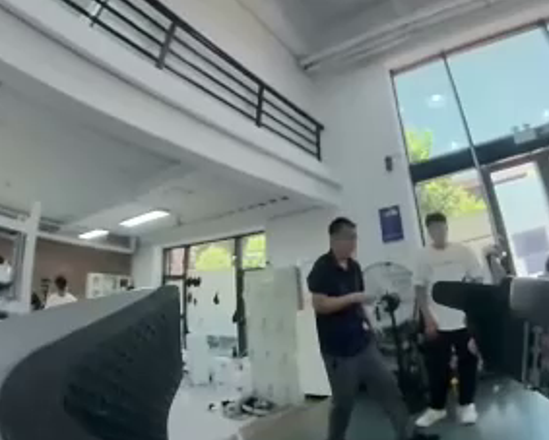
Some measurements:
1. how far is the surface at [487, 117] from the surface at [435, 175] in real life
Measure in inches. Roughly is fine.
About 48 inches apart.
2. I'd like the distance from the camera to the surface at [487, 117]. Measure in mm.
It's 3306 millimeters away.
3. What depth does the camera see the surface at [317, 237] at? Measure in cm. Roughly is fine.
Somewhere near 471 centimeters.
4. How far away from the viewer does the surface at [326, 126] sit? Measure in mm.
I'd estimate 4918 millimeters.
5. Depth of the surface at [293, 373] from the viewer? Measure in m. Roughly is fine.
Maybe 4.13 meters.
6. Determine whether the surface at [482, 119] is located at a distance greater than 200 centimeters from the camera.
Yes.
